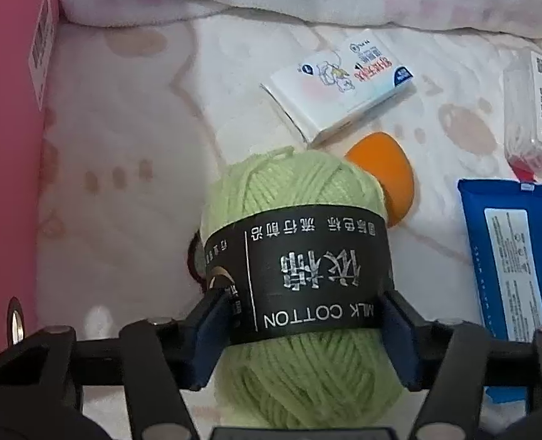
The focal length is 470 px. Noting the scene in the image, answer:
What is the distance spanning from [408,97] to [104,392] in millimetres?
233

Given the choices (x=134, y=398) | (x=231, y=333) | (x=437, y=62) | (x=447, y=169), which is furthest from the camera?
(x=437, y=62)

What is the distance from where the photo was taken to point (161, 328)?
102 mm

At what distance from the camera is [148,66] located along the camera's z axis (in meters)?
0.24

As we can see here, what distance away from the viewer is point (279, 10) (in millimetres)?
254

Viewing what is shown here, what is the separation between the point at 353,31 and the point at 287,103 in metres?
0.09

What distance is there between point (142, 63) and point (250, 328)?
0.16 m

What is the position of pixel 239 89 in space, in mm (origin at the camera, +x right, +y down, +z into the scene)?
(-18, -70, 244)

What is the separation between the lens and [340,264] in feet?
0.48

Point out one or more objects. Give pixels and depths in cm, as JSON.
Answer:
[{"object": "green yarn ball", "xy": [305, 280], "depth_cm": 14.4}, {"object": "wrapped white pack", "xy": [339, 86], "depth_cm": 23.8}, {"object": "patterned bedcover", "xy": [145, 105], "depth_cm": 22.9}, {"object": "open pink box", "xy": [1, 117], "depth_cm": 13.4}, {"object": "blue wipes packet", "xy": [524, 256], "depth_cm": 23.4}]

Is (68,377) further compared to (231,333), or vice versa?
(231,333)

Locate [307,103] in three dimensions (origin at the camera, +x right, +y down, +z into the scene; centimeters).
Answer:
(1.8, -5.9, 23.1)

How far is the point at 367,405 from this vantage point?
0.14 meters

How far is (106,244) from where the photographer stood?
0.20 meters

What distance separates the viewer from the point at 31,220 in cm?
18.3

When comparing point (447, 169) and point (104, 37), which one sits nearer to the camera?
point (104, 37)

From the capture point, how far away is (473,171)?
0.27 metres

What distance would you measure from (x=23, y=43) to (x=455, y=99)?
0.25m
